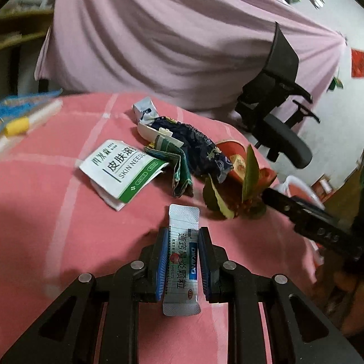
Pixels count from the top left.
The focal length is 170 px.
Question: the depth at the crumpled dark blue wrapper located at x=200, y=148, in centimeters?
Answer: 19.7 centimeters

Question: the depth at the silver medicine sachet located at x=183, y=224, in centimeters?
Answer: 13.0 centimeters

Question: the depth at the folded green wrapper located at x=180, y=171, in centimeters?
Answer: 15.6 centimeters

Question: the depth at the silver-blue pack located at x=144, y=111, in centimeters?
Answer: 20.7 centimeters

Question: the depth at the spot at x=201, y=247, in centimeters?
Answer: 9.5 centimeters

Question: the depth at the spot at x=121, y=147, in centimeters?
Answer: 14.6 centimeters

